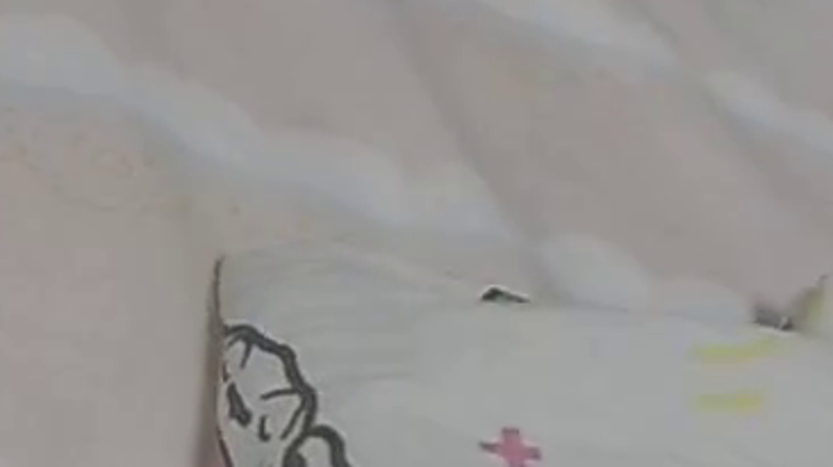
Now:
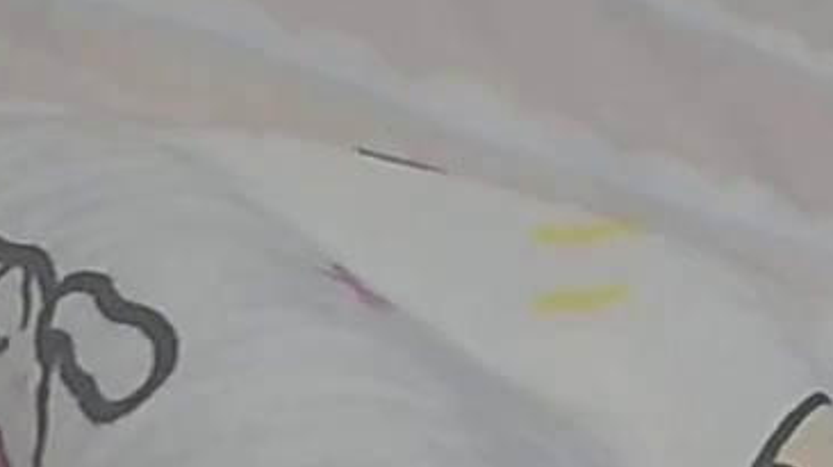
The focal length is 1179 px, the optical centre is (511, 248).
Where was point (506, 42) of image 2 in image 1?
out of view
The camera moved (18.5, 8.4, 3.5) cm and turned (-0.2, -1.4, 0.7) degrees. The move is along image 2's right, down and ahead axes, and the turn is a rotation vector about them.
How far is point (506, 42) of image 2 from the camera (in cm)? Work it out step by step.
Match in image 1: out of view, so can't triangulate
Depth ≈ 28.9 cm
